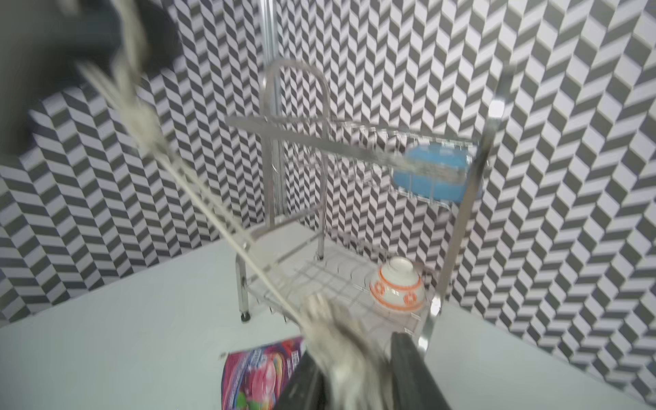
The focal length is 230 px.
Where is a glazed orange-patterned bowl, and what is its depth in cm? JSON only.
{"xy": [397, 289], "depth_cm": 41.9}
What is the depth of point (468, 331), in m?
0.473
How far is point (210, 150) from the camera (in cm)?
60.5
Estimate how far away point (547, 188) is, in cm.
38.0
